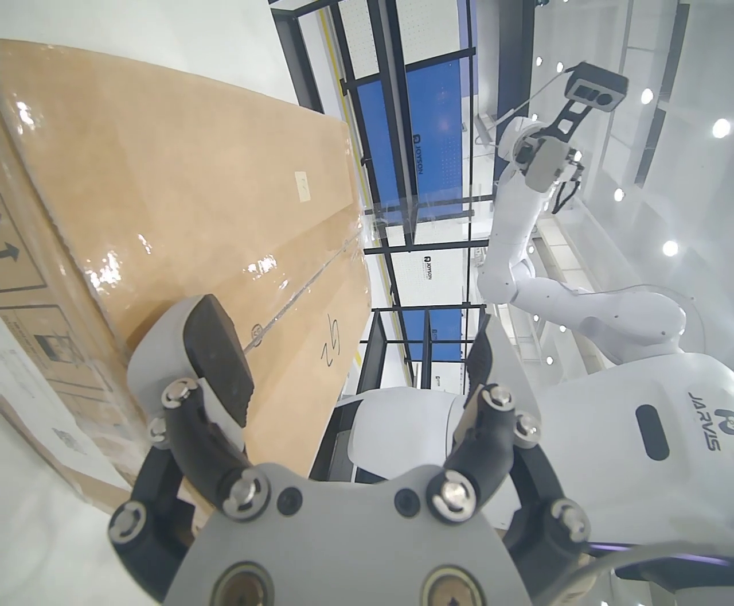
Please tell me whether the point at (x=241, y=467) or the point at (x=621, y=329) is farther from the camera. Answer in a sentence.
Of the point at (x=241, y=467) and the point at (x=621, y=329), the more remote from the camera is the point at (x=621, y=329).

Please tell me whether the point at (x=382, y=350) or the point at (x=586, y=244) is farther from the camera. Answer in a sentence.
Of the point at (x=382, y=350) and the point at (x=586, y=244), the more remote from the camera is the point at (x=586, y=244).

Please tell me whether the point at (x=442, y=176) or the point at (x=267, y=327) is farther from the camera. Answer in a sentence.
Of the point at (x=442, y=176) and the point at (x=267, y=327), the more remote from the camera is the point at (x=442, y=176).

